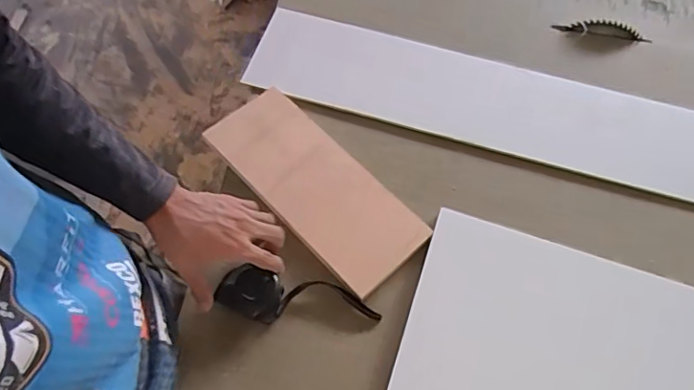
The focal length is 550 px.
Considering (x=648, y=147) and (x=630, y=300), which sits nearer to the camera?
(x=630, y=300)

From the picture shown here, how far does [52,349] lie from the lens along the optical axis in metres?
0.344

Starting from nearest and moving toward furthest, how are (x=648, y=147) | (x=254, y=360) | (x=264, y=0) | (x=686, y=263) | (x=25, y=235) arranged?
1. (x=25, y=235)
2. (x=254, y=360)
3. (x=686, y=263)
4. (x=648, y=147)
5. (x=264, y=0)

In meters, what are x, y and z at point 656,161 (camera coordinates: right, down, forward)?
(0.451, -0.049, 0.796)

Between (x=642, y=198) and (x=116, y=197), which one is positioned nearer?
(x=116, y=197)

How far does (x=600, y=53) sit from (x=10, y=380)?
34.08 inches

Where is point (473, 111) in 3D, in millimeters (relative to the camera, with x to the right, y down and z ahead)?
(197, -130, 850)

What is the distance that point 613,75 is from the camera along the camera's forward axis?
855 mm

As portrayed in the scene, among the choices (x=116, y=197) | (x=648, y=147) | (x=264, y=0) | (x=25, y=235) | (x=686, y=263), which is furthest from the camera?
(x=264, y=0)

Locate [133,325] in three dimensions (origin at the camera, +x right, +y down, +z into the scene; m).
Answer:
(-0.175, 0.107, 0.447)

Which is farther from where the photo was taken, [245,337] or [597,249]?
[597,249]

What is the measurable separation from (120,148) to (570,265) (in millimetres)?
515

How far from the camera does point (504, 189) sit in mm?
732

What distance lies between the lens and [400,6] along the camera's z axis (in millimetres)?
919

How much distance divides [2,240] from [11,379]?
0.262 ft

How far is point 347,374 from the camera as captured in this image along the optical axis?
23.90 inches

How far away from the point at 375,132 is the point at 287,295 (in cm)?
26.7

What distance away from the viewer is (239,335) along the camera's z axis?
621mm

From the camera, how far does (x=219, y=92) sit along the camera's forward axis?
68.57 inches

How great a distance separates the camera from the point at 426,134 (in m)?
0.763

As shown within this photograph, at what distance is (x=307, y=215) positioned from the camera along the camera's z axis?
0.676m

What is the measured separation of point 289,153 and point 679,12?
671 mm

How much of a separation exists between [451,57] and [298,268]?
1.360ft
